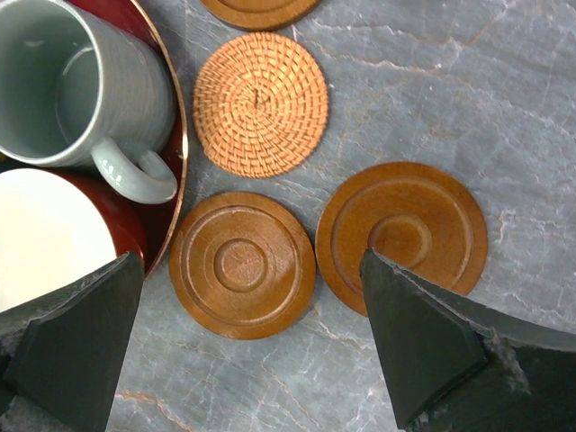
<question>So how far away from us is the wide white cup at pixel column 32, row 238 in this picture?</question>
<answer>22.2 centimeters</answer>
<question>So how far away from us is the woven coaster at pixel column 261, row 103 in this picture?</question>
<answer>26.9 centimeters</answer>
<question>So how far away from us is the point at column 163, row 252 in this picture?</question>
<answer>26.8 centimeters</answer>
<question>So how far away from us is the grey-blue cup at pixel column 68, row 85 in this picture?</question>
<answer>28.3 centimeters</answer>
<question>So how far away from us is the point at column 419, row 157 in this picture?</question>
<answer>26.8 centimeters</answer>
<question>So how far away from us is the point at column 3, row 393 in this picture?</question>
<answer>6.4 centimeters</answer>
